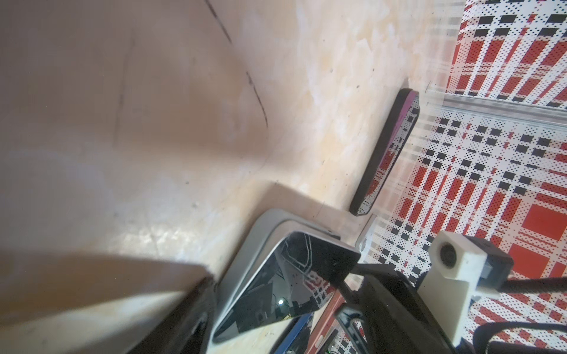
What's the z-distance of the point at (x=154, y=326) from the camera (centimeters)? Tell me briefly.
8.1 cm or so.

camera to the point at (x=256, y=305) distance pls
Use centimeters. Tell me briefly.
10.5 cm, roughly.

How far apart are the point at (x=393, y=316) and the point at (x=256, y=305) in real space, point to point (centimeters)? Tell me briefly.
6.7 cm or so.

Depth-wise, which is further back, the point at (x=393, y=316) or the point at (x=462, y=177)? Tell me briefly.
The point at (x=462, y=177) is further.

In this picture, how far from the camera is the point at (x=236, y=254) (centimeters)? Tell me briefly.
I'd say 10.5 cm.

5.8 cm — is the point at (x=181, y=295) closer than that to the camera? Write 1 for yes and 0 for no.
0

